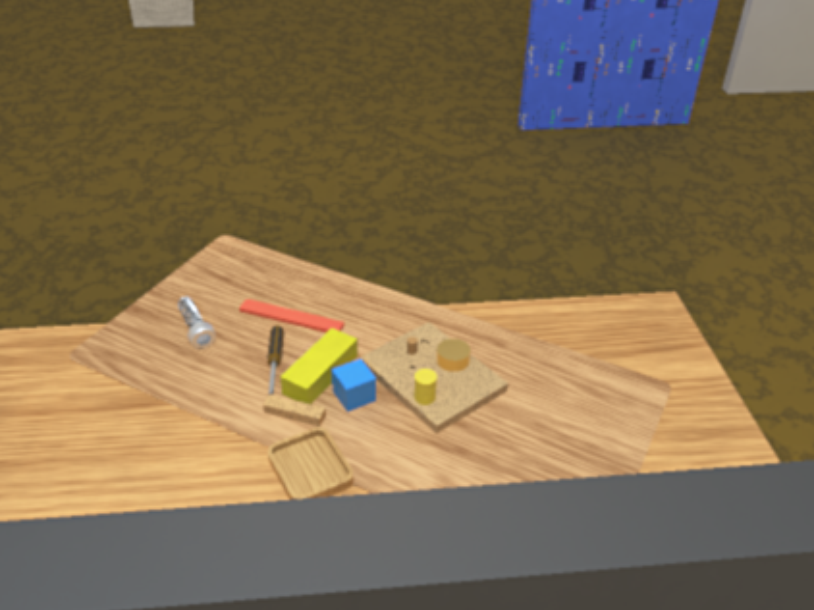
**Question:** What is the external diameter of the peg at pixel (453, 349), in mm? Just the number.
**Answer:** 38

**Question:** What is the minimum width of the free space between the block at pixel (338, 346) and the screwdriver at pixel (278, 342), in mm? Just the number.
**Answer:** 8

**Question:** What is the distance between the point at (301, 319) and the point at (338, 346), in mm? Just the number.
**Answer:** 93

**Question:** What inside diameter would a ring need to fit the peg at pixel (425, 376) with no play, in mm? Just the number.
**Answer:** 24

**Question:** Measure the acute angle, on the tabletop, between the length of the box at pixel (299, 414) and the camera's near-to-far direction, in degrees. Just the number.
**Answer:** 73

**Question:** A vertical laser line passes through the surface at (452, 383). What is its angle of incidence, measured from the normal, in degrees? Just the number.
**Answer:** 0

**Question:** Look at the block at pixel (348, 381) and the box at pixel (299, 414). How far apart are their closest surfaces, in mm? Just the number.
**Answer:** 23

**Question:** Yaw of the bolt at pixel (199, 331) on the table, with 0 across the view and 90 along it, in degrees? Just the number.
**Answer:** 62

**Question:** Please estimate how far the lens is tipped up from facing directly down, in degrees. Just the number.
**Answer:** 52

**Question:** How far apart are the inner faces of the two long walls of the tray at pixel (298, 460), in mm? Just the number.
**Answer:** 59

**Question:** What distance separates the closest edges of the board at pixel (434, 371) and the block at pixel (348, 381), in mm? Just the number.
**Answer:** 15

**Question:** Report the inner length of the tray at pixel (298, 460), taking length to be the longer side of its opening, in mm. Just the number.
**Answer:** 72

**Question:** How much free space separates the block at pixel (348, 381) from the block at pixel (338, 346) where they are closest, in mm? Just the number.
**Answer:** 9

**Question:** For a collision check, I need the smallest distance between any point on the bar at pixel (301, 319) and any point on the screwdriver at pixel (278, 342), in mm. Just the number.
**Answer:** 20

